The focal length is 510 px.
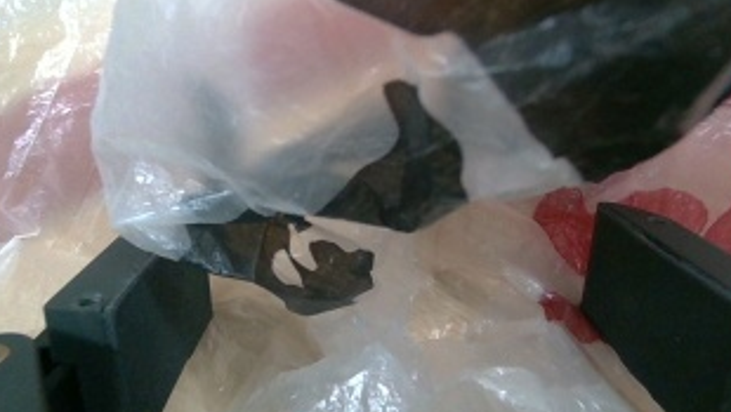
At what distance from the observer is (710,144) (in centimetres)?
9.2

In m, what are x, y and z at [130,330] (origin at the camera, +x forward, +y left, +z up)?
(0.069, 0.032, -0.017)

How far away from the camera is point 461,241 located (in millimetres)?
96

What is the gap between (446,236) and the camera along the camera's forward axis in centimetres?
9.5

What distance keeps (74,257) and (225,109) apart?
58mm

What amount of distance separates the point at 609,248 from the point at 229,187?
0.066 metres

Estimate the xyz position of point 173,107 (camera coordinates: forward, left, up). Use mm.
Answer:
(62, 23, 12)

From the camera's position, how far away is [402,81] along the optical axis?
0.054m

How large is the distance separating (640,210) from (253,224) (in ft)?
0.228

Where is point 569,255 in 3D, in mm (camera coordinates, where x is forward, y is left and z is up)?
(99, -39, -9)

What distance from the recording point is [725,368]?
0.069m

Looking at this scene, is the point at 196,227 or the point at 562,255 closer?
the point at 196,227

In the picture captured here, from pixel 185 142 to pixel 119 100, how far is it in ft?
0.034

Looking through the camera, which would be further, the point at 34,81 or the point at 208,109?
the point at 34,81

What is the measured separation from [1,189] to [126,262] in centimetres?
4.1

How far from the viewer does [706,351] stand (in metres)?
0.072

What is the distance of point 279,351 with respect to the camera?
0.311 ft

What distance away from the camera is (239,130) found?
2.39 inches

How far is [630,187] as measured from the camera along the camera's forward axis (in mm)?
96
